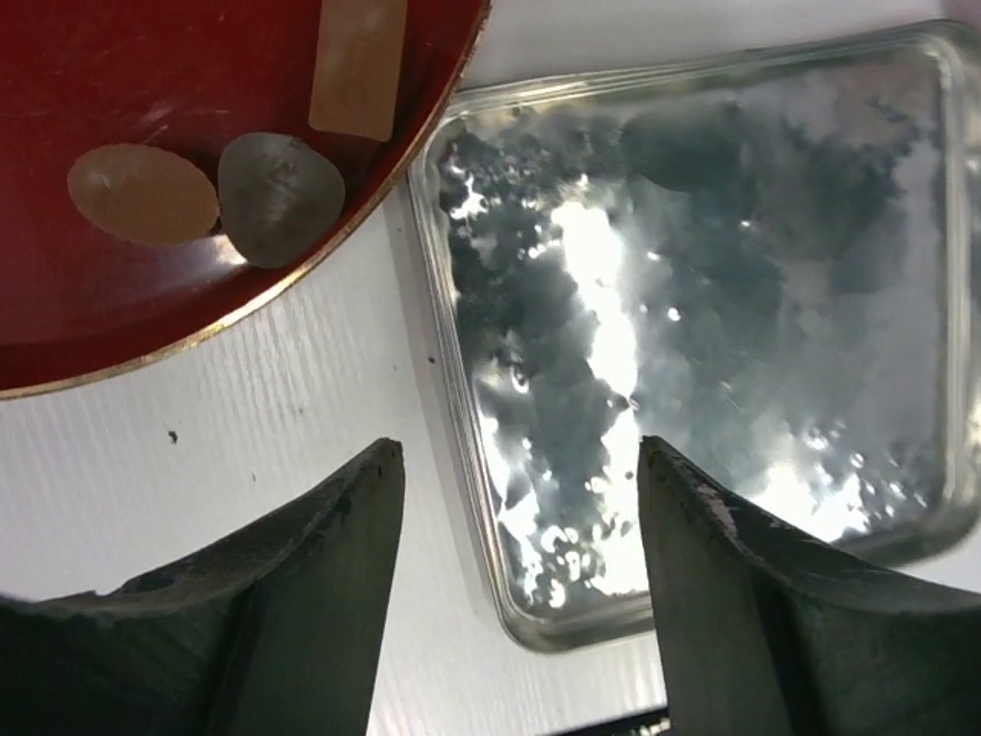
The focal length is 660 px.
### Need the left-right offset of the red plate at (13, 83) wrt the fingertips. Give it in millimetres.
left 132 mm

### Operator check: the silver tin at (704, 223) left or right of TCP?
right

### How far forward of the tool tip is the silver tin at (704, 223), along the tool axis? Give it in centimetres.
9.2 cm

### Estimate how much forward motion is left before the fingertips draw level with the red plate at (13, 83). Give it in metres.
0.087 m

